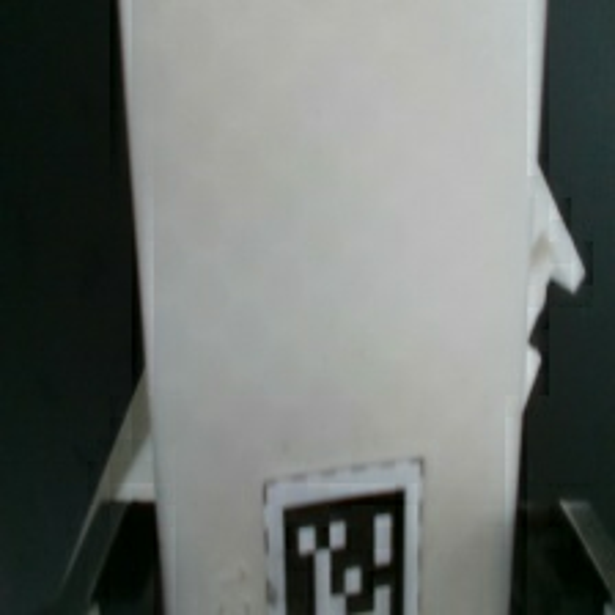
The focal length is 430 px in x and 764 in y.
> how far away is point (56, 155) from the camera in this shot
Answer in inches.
8.3 in or so.
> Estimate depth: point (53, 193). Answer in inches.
It's roughly 8.4 in from the lens.
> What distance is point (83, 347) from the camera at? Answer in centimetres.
22.5 cm.
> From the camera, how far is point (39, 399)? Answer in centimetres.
I'd estimate 22.6 cm.
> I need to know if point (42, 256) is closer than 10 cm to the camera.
no
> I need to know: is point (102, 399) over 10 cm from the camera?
yes
